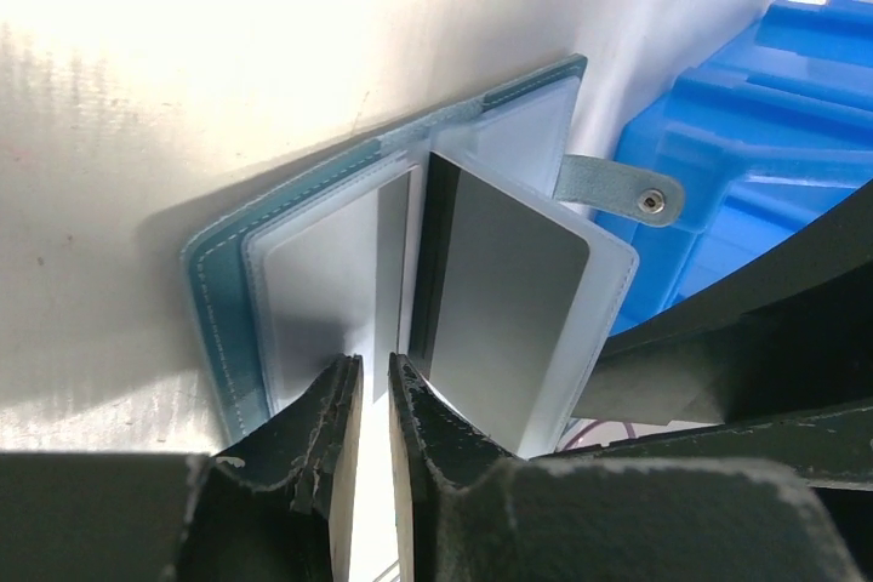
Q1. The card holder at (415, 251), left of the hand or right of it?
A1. Right.

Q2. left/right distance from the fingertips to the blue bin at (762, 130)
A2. Right by 0.180 m.

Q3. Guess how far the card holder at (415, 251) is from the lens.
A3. About 0.152 m.

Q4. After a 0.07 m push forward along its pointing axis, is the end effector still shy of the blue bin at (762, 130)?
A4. Yep.

